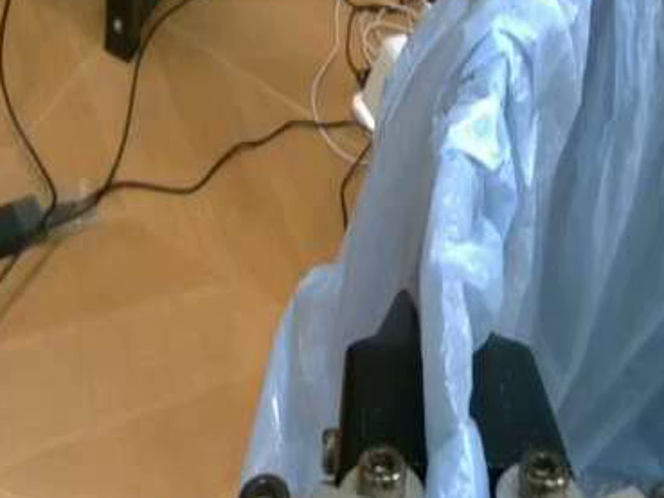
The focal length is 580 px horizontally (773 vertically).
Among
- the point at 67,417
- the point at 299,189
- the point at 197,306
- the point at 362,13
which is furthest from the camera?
the point at 362,13

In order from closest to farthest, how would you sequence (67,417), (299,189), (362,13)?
(67,417), (299,189), (362,13)

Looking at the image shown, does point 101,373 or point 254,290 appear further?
point 254,290

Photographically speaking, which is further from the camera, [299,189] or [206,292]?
[299,189]

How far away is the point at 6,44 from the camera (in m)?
1.122

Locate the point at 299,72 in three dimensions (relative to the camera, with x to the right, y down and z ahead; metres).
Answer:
(-0.067, -0.294, 1.354)

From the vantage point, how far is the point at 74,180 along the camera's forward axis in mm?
1024

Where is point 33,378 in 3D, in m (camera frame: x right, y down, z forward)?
(-0.416, 0.138, 0.840)

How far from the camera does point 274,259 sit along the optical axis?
3.537 ft

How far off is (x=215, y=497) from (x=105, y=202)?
16.97 inches

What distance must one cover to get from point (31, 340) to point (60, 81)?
1.356 ft

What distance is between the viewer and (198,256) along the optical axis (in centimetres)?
103.0

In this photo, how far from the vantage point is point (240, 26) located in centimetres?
136.1

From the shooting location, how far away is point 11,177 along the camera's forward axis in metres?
0.992

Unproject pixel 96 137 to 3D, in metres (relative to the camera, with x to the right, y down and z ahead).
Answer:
(-0.412, -0.144, 1.083)

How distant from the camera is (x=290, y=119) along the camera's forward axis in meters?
1.269

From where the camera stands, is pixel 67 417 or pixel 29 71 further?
pixel 29 71

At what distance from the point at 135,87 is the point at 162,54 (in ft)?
0.319

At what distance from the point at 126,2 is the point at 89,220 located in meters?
0.325

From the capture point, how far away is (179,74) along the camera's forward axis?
1.227 metres

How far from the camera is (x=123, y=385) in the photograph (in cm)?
87.6

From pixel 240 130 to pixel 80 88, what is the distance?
0.291 m

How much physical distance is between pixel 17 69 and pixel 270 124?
45.6 centimetres
